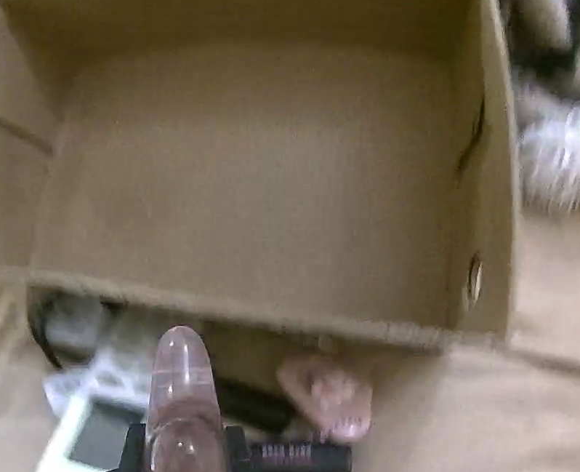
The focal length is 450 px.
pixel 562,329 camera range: 0.208 meters
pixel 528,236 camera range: 0.240 meters
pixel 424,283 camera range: 0.220 meters
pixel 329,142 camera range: 0.246 meters
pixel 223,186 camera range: 0.249 meters
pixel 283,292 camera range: 0.226 meters
